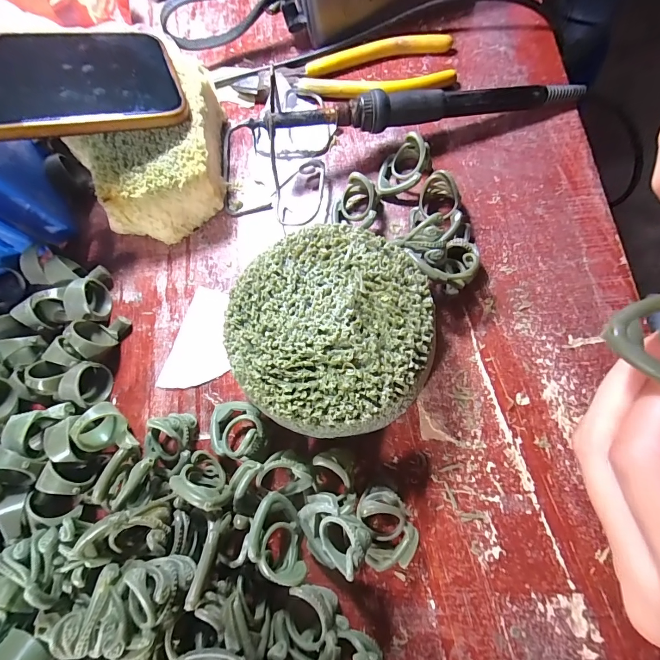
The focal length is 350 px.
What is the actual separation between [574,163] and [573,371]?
132 millimetres

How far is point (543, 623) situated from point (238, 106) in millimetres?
358

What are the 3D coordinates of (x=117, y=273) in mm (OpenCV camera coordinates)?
(-145, -39, 239)

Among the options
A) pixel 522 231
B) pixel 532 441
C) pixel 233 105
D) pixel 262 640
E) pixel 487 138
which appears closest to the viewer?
pixel 262 640

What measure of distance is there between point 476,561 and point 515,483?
41mm

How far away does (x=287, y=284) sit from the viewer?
0.171 m

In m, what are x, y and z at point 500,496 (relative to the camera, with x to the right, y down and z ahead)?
(0.084, 0.082, 0.173)

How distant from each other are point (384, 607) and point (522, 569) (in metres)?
0.067

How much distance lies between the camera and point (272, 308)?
0.555 feet

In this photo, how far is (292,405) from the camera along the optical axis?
0.155 metres

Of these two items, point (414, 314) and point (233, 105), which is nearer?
point (414, 314)

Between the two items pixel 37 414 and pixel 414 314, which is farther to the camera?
pixel 37 414

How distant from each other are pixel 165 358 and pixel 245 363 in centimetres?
8.3

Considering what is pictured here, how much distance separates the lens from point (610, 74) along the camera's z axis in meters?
1.094

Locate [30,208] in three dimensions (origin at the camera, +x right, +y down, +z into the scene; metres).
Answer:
(-0.184, -0.074, 0.216)

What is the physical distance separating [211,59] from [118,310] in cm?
21.6

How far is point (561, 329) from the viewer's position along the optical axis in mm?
192

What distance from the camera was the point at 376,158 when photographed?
0.777 feet

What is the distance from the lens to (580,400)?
18.1 centimetres

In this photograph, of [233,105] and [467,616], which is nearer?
[467,616]

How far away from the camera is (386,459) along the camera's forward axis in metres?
0.185

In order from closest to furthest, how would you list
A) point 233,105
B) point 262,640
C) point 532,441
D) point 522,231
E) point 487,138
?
point 262,640, point 532,441, point 522,231, point 487,138, point 233,105

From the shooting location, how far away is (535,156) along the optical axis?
0.733 ft
